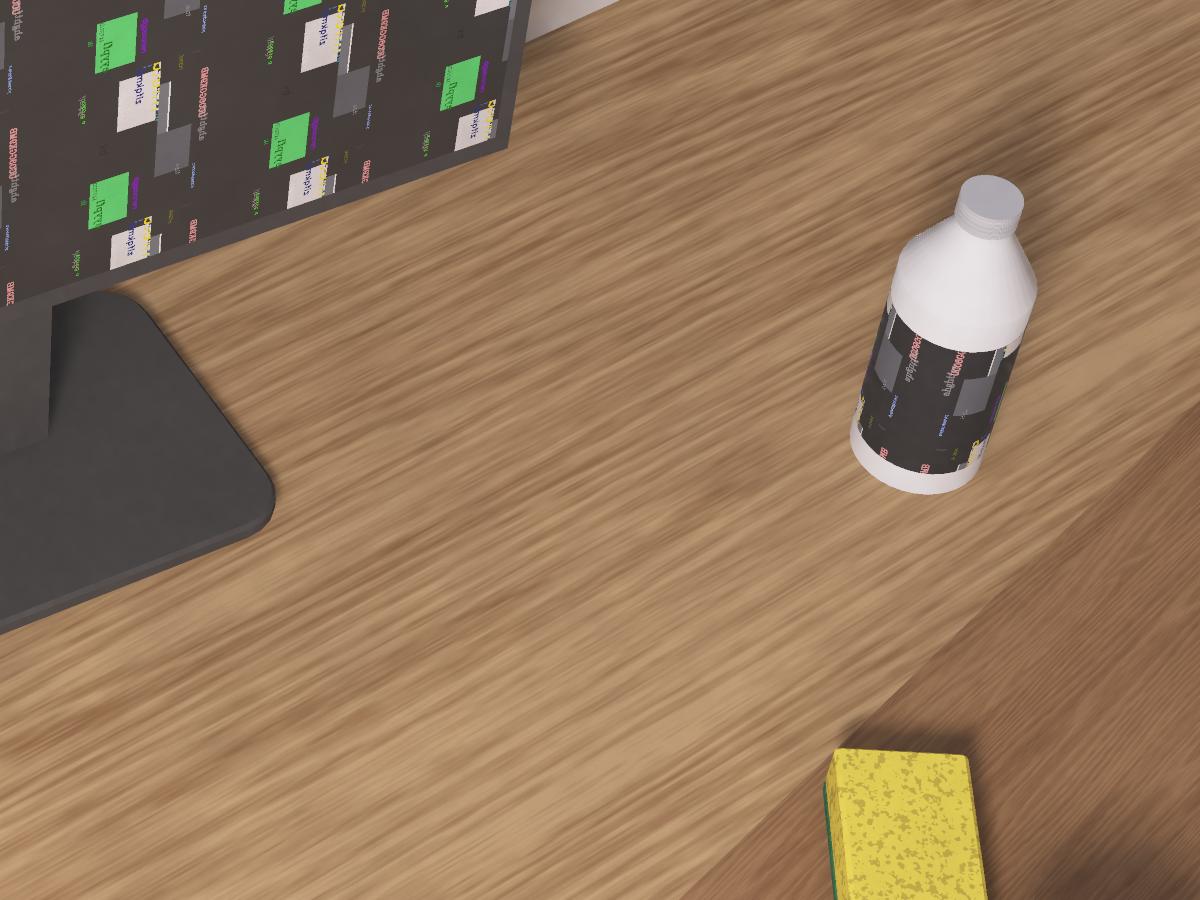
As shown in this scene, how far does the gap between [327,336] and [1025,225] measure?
0.389 metres

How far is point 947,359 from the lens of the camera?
5.261ft

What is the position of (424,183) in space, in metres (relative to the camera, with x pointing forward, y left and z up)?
(1.772, 0.091, 0.139)

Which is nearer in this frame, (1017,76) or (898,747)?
(898,747)

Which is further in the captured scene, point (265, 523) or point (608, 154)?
point (608, 154)

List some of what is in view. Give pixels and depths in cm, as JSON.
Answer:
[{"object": "bottle", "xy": [946, 344], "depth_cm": 159.7}]

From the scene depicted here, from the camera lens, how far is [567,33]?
1868 mm

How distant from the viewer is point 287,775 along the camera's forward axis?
4.935 ft

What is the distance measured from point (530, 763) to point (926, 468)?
266mm

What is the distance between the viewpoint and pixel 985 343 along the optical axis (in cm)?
159.6

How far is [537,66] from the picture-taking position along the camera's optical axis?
6.056ft

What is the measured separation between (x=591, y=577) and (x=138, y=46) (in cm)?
34.3

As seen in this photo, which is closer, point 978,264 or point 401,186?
point 978,264

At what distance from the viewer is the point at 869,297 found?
1761mm

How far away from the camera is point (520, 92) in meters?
1.830

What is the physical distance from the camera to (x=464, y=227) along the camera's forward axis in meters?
1.754

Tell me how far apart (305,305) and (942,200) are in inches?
14.02

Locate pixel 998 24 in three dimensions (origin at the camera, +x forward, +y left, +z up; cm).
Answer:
(192.6, -22.5, 24.1)
